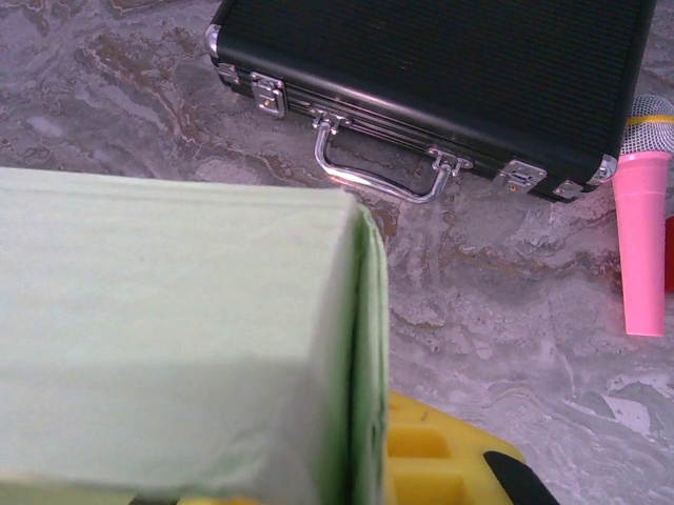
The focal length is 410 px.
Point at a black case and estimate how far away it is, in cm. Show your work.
Pixel: (513, 89)
Opposite edges: (257, 101), (631, 101)
Size in the image = 631 - 257 = 374 px
Actual size ≈ 26.3 cm
Distance from the camera = focal length × actual size / size in the image = 410 × 26.3 / 374 = 28.8 cm
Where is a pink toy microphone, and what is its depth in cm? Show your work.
Pixel: (639, 181)
Opposite edges: (634, 334), (647, 95)
Size in the image = √((647 - 634)² + (334 - 95)²) = 239 px
Actual size ≈ 17.2 cm
Distance from the camera = focal length × actual size / size in the image = 410 × 17.2 / 239 = 29.5 cm
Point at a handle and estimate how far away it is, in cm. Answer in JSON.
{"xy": [445, 165], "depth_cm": 30.0}
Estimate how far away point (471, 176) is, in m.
0.331
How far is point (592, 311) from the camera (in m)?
0.305
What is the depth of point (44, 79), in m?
0.351
